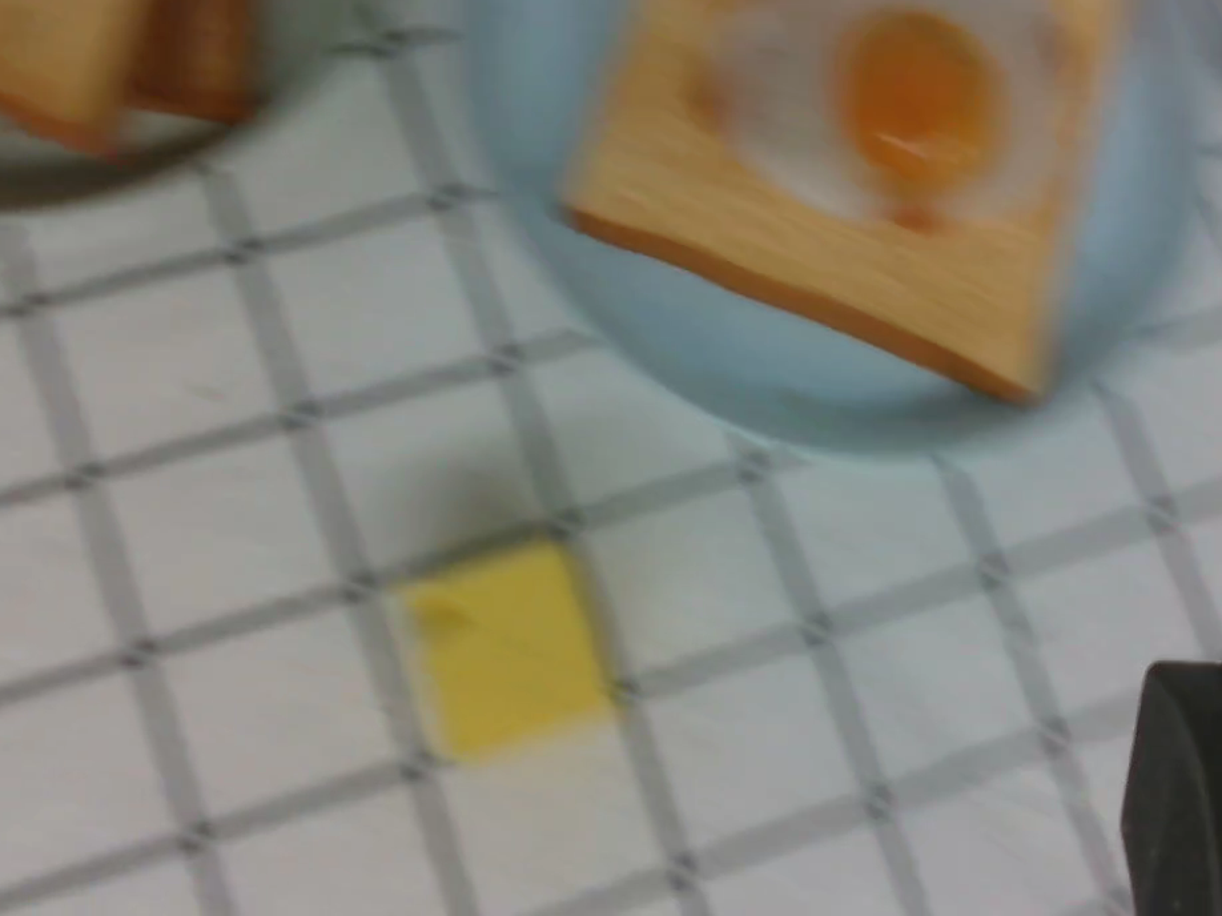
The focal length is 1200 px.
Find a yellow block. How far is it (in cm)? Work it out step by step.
Location: (511, 678)
Edges: (475, 561), (526, 736)
Span in pixels = √((526 − 475)² + (736 − 561)²) = 182 px
Physical span ≈ 3.8 cm
Depth = focal length × physical span / span in pixels = 1200 × 3.8 / 182 = 25.1 cm
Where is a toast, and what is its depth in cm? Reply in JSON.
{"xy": [943, 294], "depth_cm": 28.9}
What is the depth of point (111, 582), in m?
0.275
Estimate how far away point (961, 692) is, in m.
0.302
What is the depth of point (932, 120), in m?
0.286
